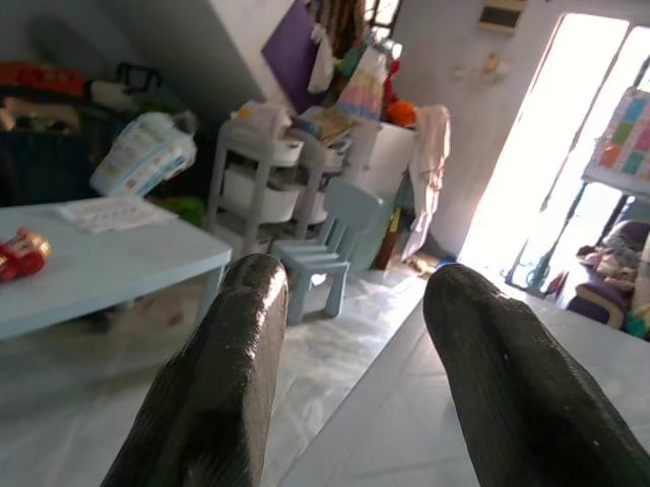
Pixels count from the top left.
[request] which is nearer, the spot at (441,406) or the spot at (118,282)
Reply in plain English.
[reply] Comparing the spot at (441,406) and the spot at (118,282), the smaller distance from the camera belongs to the spot at (441,406).
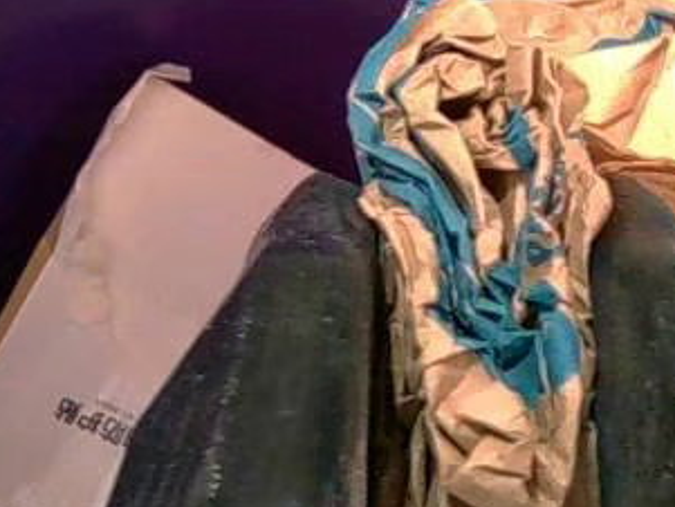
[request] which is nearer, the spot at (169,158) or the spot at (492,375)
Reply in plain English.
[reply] Comparing the spot at (169,158) and the spot at (492,375), the smaller distance from the camera belongs to the spot at (492,375).
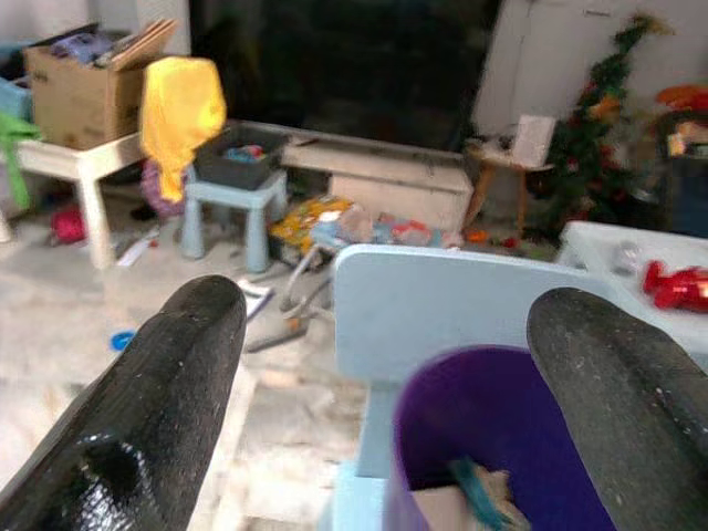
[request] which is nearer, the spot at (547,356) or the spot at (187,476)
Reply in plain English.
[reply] Comparing the spot at (547,356) and the spot at (187,476), the smaller distance from the camera belongs to the spot at (187,476).
